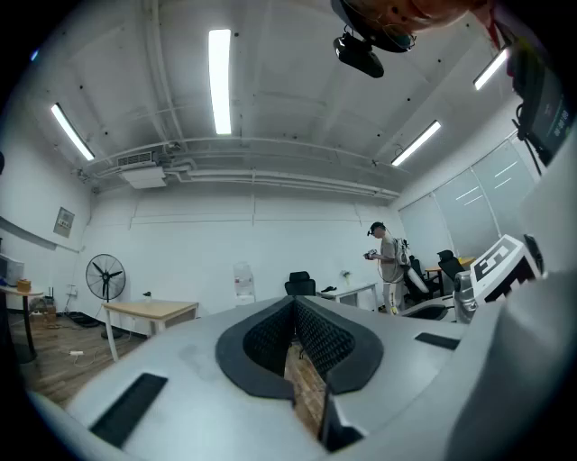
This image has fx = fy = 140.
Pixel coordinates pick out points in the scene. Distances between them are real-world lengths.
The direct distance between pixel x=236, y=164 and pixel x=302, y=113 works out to 1.60m.
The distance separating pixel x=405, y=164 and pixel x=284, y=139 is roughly 3.03m.
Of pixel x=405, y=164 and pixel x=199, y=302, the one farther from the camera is pixel x=405, y=164.
